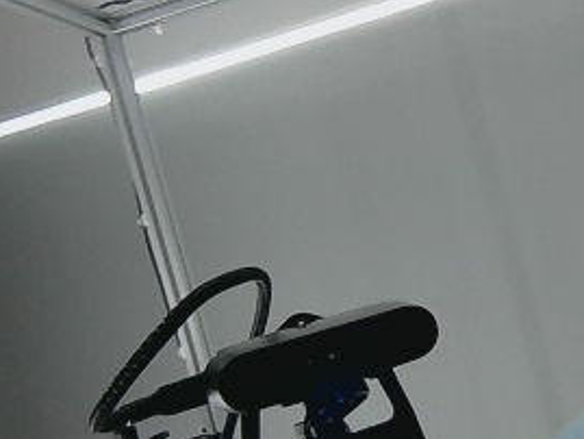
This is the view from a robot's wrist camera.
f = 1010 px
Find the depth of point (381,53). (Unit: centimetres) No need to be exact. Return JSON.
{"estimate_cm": 246}

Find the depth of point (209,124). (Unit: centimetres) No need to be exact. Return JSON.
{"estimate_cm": 258}

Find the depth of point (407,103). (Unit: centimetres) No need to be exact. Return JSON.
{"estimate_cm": 246}

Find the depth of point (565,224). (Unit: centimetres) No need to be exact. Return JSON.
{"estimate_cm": 238}

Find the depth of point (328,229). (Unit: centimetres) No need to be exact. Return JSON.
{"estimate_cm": 252}

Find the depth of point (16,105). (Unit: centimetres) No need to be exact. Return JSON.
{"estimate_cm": 266}

